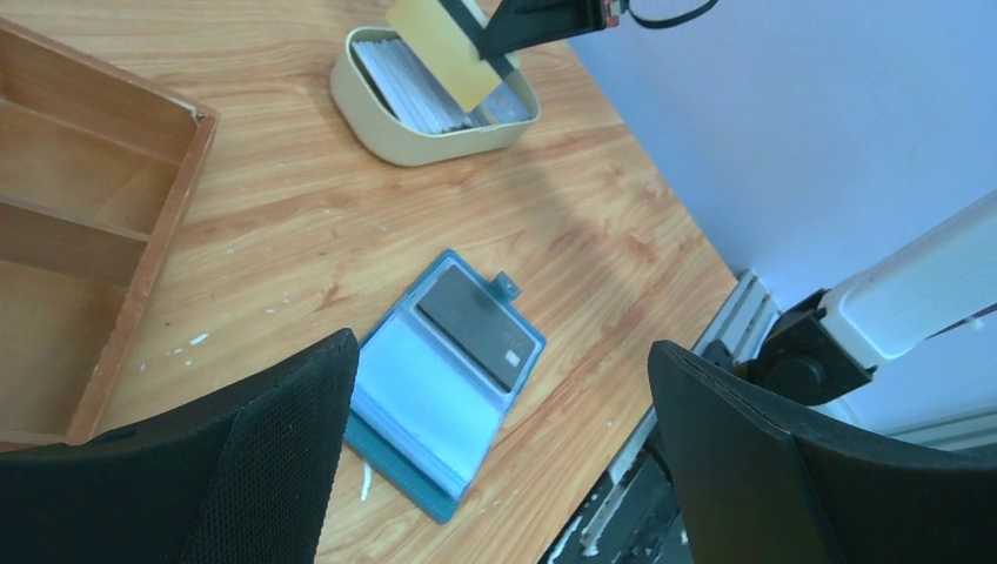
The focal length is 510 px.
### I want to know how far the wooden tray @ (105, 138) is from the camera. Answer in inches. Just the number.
10.3

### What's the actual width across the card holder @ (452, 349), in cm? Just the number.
10.2

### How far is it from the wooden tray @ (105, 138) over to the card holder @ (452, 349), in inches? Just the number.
8.7

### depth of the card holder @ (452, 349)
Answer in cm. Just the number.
32.6

